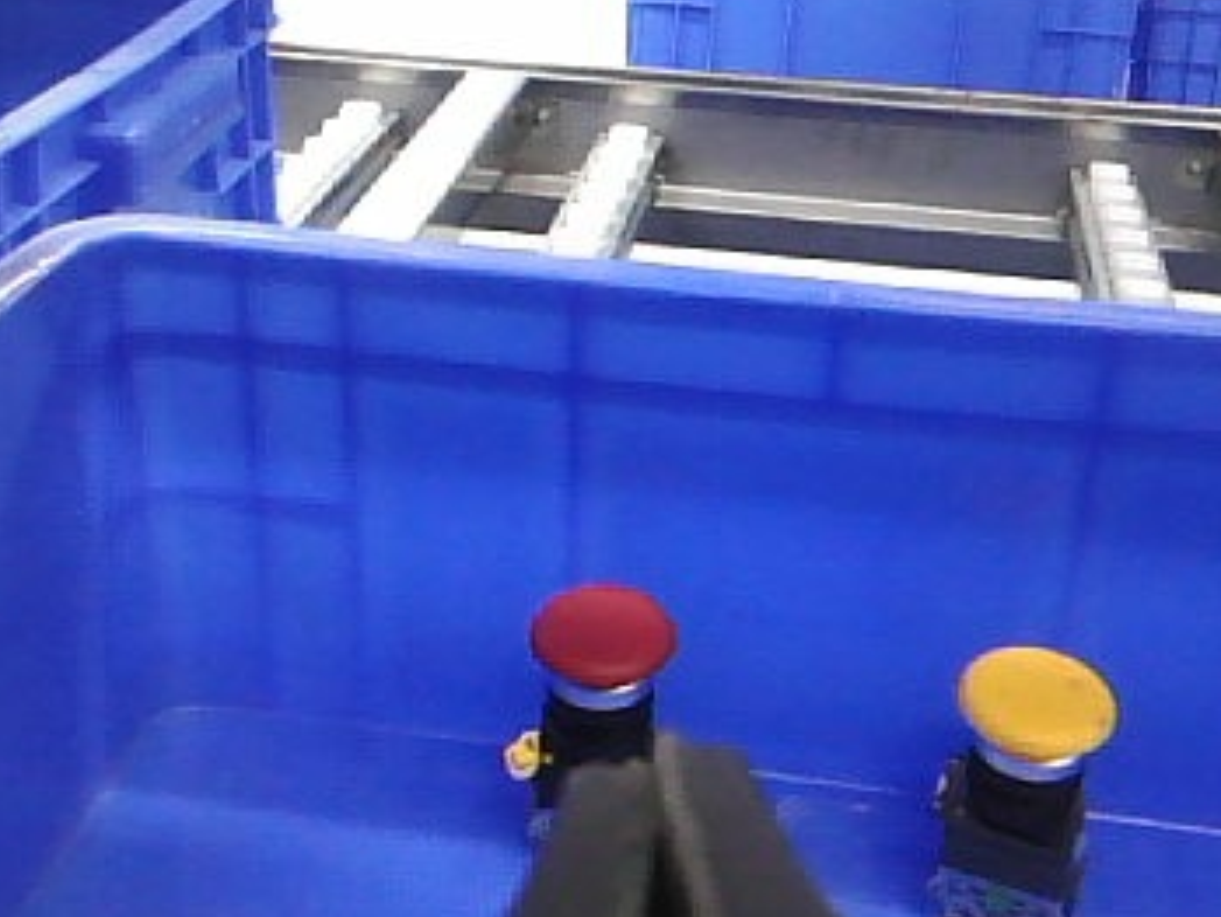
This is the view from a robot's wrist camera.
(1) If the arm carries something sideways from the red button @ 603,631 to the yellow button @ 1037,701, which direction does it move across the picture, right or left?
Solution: right
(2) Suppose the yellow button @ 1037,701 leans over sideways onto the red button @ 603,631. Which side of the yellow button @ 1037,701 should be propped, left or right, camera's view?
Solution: left
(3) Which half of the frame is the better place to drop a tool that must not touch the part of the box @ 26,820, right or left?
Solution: right
